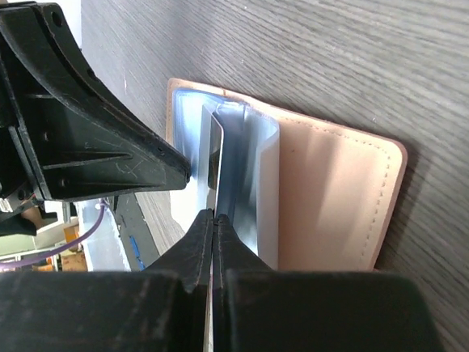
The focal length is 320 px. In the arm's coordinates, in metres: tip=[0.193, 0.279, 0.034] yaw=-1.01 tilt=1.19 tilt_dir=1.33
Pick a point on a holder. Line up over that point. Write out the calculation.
Holder: at (331, 197)
Going straight down, the gripper lands at: (247, 213)
Gap right in the picture ≈ 0.054 m
Gap up in the picture ≈ 0.018 m
Picture right, in the arm's axes = (cos(yaw), sin(yaw)) = (cos(-1.01), sin(-1.01)) = (0.532, -0.847)
Picture up, in the arm's axes = (-sin(yaw), cos(yaw)) = (0.847, 0.532)
Move = gap right × picture right + gap up × picture up = 0.054 × (0.532, -0.847) + 0.018 × (0.847, 0.532) = (0.044, -0.036) m
New position = tip + move = (0.193, 0.279) + (0.044, -0.036) = (0.237, 0.243) m
Length of the move = √(0.044² + (-0.036)²) = 0.057 m
Already lined up (within 0.02 m)? 0.057 ≥ 0.02, so no
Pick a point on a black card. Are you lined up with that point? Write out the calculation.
Black card: at (213, 160)
Going straight down, the gripper lands at: (247, 213)
Gap right in the picture ≈ -0.011 m
Gap up in the picture ≈ 0.026 m
Picture right, in the arm's axes = (cos(yaw), sin(yaw)) = (cos(-1.01), sin(-1.01)) = (0.532, -0.847)
Picture up, in the arm's axes = (-sin(yaw), cos(yaw)) = (0.847, 0.532)
Move = gap right × picture right + gap up × picture up = -0.011 × (0.532, -0.847) + 0.026 × (0.847, 0.532) = (0.016, 0.023) m
New position = tip + move = (0.193, 0.279) + (0.016, 0.023) = (0.209, 0.302) m
Length of the move = √(0.016² + 0.023²) = 0.028 m
Lined up (within 0.02 m)? 0.028 ≥ 0.02, so no
